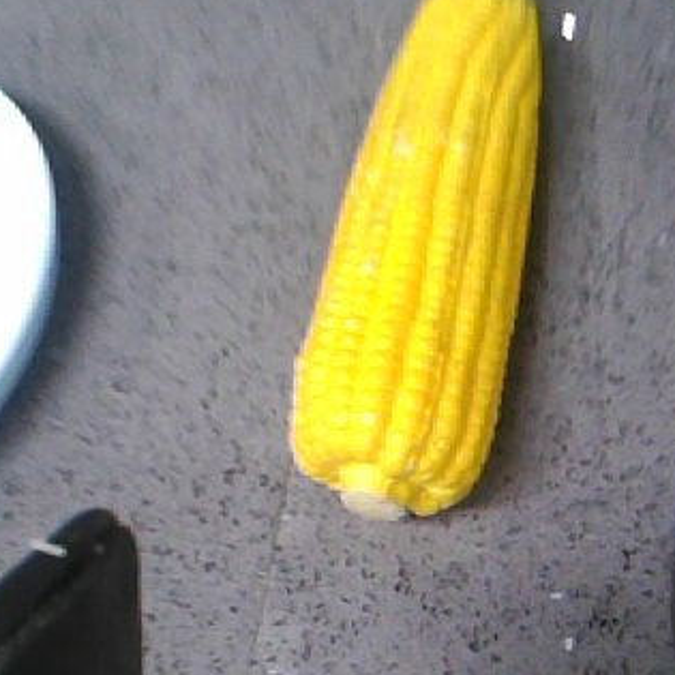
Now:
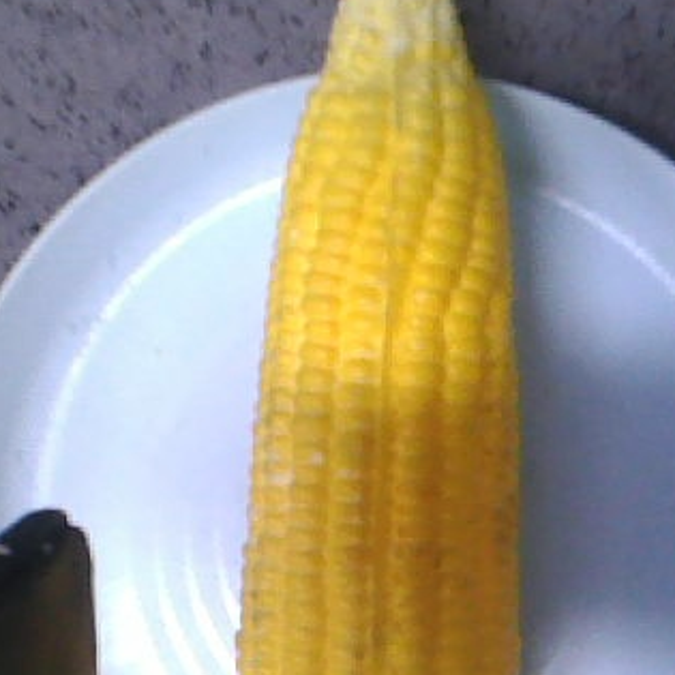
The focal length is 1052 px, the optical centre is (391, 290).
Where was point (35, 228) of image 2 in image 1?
out of view
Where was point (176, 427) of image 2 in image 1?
out of view
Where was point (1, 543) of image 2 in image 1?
on the gripper
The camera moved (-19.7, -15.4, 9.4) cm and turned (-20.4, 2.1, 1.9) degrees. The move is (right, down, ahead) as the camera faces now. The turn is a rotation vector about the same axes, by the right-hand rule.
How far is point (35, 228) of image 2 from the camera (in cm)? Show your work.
In image 1: out of view, so can't triangulate
Depth by eye ≈ 24.4 cm
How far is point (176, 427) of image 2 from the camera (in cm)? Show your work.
In image 1: out of view, so can't triangulate
Depth by eye ≈ 23.0 cm
